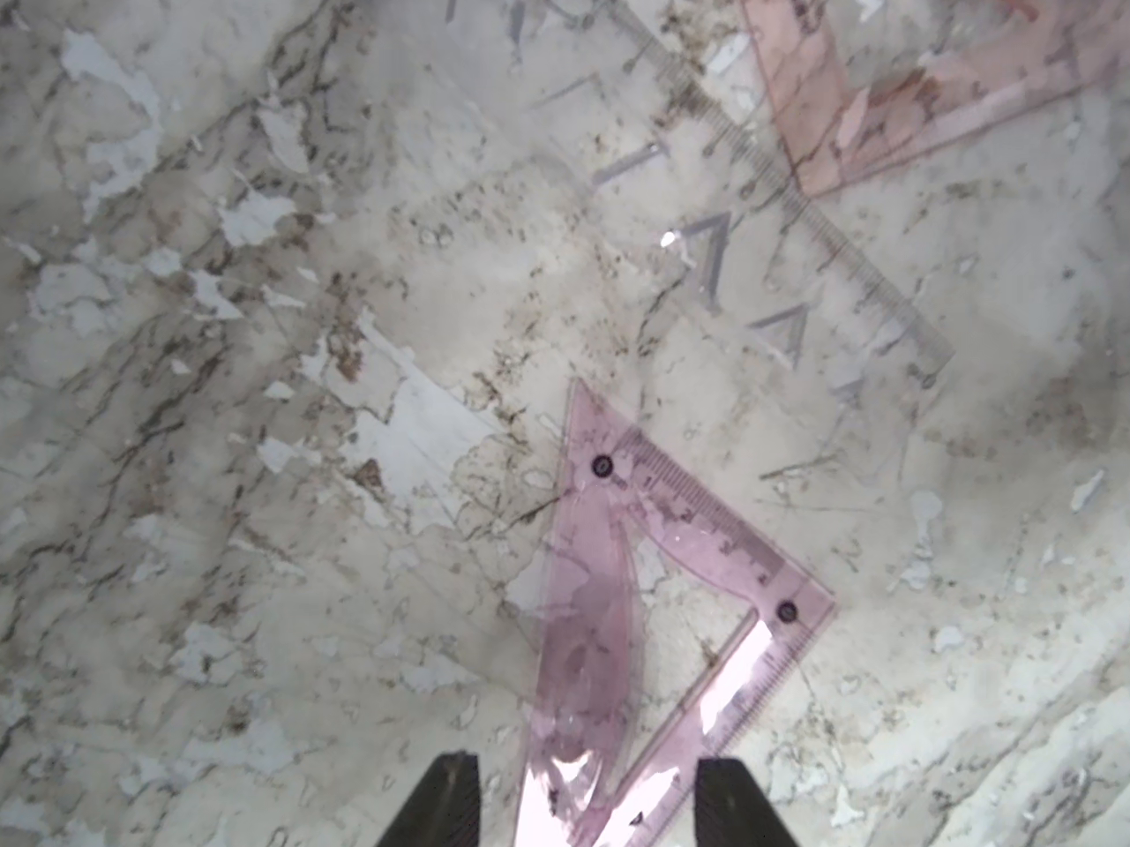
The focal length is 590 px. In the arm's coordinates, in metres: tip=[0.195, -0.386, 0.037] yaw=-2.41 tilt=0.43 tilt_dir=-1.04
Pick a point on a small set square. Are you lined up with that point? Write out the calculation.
Small set square: pixel (583, 642)
Spot straight below the gripper: (573, 710)
Error right in the picture ≈ 0.002 m
Error up in the picture ≈ 0.013 m
Picture right, in the arm's axes = (cos(yaw), sin(yaw)) = (cos(-2.41), sin(-2.41)) = (-0.744, -0.668)
Picture up, in the arm's axes = (-sin(yaw), cos(yaw)) = (0.668, -0.744)
Move = error right × picture right + error up × picture up = 0.002 × (-0.744, -0.668) + 0.013 × (0.668, -0.744) = (0.007, -0.011) m
New position = tip + move = (0.195, -0.386) + (0.007, -0.011) = (0.202, -0.397) m
Distance to move = √(0.007² + (-0.011)²) = 0.013 m
Lined up (within 0.02 m)? 0.013 < 0.02, so yes
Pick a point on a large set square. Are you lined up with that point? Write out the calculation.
Large set square: pixel (812, 47)
Spot straight below the gripper: (573, 710)
Error right in the picture ≈ 0.045 m
Error up in the picture ≈ 0.119 m
Picture right, in the arm's axes = (cos(yaw), sin(yaw)) = (cos(-2.41), sin(-2.41)) = (-0.744, -0.668)
Picture up, in the arm's axes = (-sin(yaw), cos(yaw)) = (0.668, -0.744)
Move = error right × picture right + error up × picture up = 0.045 × (-0.744, -0.668) + 0.119 × (0.668, -0.744) = (0.046, -0.119) m
New position = tip + move = (0.195, -0.386) + (0.046, -0.119) = (0.241, -0.505) m
Distance to move = √(0.046² + (-0.119)²) = 0.128 m
Lined up (within 0.02 m)? 0.128 ≥ 0.02, so no
